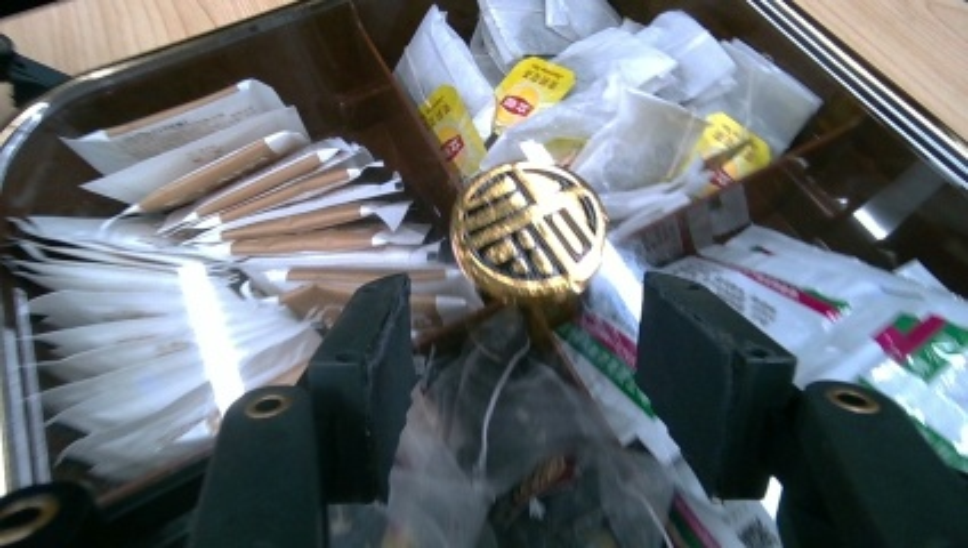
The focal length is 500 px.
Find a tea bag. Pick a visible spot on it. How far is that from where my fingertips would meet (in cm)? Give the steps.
Where the fingertips would meet: at (522, 302), depth ≈ 11.2 cm
Tea bag: at (115, 147), depth ≈ 15.9 cm
Forward = object depth - fingertip depth = 15.9 - 11.2 = 4.7 cm
Right of the fingertips ≈ -12.7 cm
Down from the fingertips ≈ -4.7 cm
Total distance = sqrt(forward^2 + right^2 + down^2) = sqrt(4.7^2 + (-12.7)^2 + (-4.7)^2) = 14.3 cm
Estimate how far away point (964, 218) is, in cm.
14.1
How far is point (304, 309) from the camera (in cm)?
13.0
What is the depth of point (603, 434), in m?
0.111
